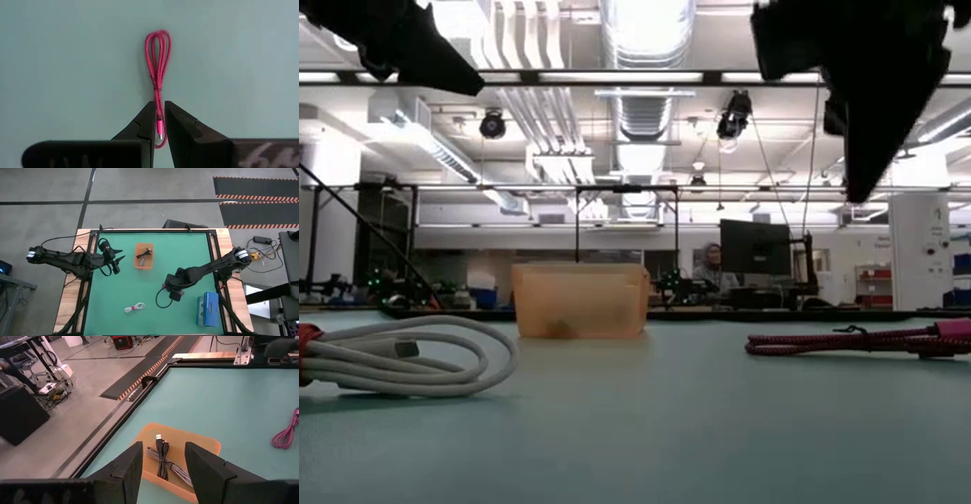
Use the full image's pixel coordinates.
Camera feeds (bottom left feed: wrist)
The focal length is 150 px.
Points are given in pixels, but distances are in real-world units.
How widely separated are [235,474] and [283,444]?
0.39 meters

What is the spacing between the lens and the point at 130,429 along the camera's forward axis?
0.50 meters

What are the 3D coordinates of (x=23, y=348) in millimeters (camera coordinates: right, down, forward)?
(-2136, -1222, 2514)

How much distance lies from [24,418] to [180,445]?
237.7 cm

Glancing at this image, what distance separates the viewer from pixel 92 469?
16.13 inches

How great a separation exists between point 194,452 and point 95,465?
38.9cm

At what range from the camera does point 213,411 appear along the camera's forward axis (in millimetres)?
474

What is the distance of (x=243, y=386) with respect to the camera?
1.752 ft

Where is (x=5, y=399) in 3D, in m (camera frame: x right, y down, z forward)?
(-1.747, -0.263, 1.805)

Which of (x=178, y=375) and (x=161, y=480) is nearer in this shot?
(x=161, y=480)

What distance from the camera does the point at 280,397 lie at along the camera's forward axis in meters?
0.46

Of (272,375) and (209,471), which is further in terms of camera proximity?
(272,375)

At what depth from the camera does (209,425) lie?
0.44 metres

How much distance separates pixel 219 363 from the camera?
0.68m

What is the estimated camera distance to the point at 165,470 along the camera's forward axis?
0.35 m

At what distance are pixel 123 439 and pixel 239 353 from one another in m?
0.59

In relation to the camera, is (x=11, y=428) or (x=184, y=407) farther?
(x=11, y=428)
